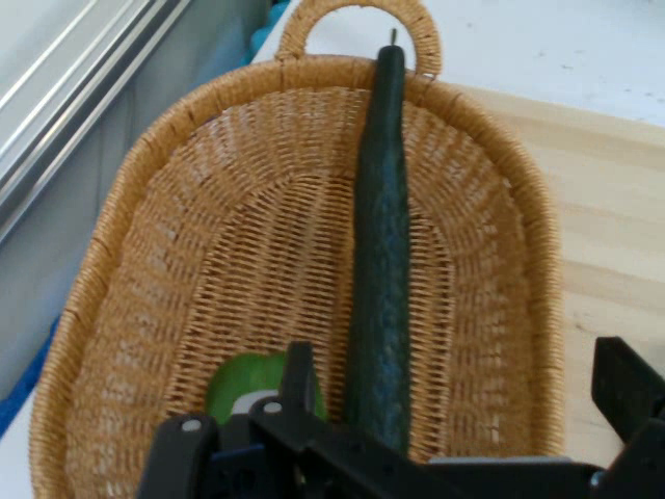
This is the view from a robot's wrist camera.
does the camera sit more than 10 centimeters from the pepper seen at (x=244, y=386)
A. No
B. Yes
B
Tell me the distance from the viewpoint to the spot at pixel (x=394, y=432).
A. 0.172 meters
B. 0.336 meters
B
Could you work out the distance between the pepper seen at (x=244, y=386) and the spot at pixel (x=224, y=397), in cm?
1.1 centimeters
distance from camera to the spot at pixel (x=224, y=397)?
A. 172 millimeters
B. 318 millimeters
B
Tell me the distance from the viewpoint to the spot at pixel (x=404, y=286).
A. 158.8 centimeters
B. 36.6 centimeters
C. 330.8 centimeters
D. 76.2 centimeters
B
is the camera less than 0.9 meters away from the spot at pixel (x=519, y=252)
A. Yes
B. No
A
